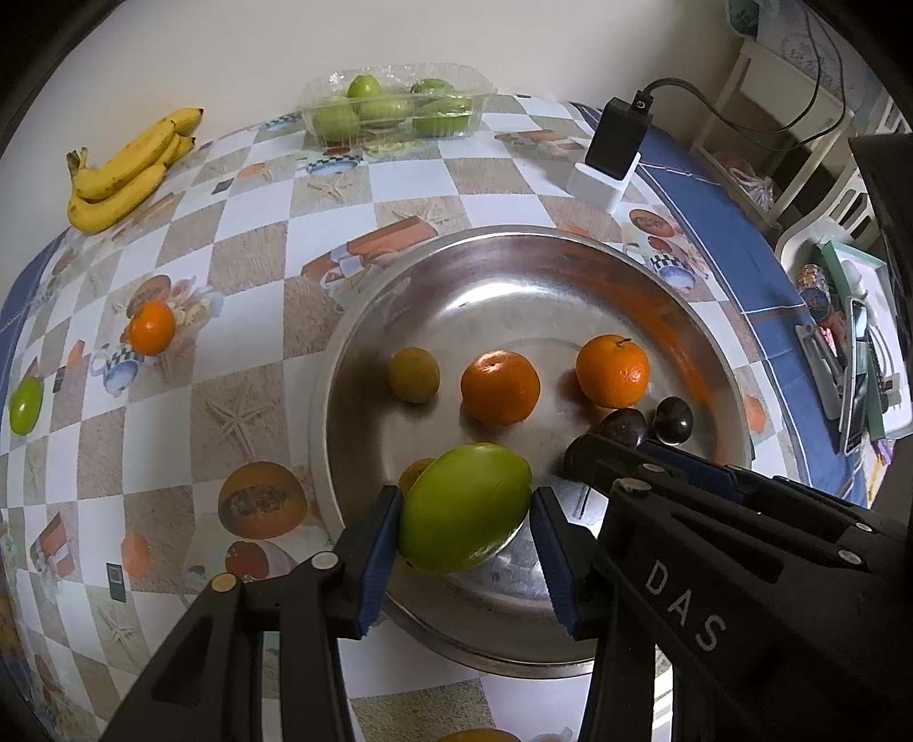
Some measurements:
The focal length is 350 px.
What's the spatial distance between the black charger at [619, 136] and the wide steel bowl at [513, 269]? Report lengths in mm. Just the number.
161
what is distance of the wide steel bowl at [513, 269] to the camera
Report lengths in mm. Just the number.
201
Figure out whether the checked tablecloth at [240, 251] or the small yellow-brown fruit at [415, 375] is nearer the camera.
small yellow-brown fruit
